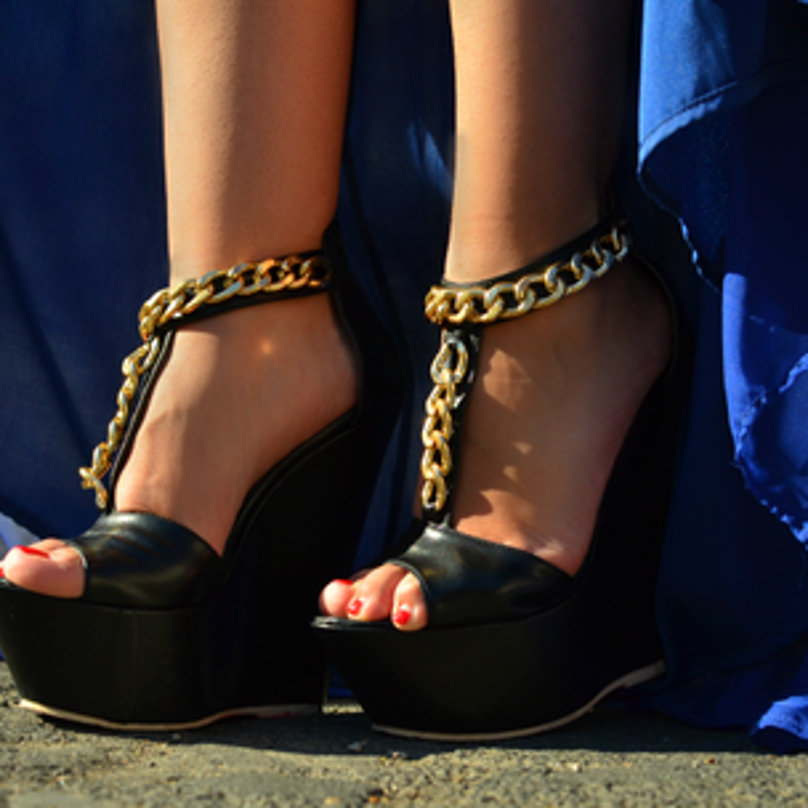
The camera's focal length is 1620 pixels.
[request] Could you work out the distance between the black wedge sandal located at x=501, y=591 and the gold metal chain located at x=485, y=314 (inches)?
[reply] ~4.9 inches
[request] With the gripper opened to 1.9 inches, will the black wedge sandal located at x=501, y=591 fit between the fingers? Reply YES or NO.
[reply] NO
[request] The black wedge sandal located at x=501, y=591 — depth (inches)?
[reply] ~25.8 inches
